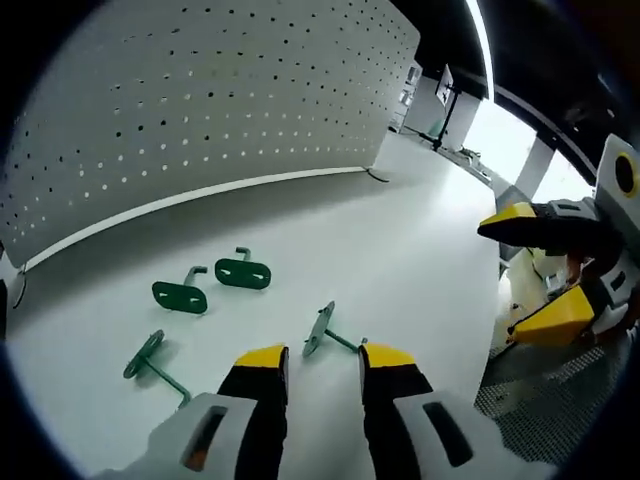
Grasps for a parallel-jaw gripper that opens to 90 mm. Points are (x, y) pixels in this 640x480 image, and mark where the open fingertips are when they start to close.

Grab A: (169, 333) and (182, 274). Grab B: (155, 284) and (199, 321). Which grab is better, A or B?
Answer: A

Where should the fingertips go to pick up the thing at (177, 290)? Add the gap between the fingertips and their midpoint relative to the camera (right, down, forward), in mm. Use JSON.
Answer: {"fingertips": [[143, 287], [232, 311]], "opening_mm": 80, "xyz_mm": [-102, 39, 127]}

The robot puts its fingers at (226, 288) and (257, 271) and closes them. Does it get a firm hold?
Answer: No

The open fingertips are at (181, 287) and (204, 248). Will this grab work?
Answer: No

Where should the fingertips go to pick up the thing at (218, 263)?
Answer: [[227, 303], [261, 261]]

